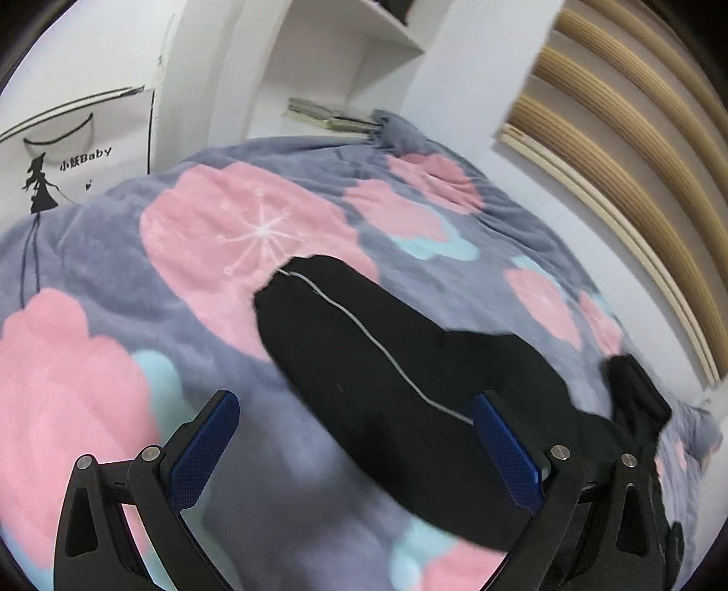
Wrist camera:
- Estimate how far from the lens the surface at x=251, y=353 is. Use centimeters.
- 19.8 centimeters
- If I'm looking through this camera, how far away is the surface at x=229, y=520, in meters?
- 0.114 meters
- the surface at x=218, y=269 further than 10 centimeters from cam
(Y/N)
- Y
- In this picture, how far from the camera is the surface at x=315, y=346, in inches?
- 7.6 inches
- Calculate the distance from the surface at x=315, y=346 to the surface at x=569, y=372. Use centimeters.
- 39.1 centimeters
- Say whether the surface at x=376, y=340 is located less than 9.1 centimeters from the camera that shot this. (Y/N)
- N
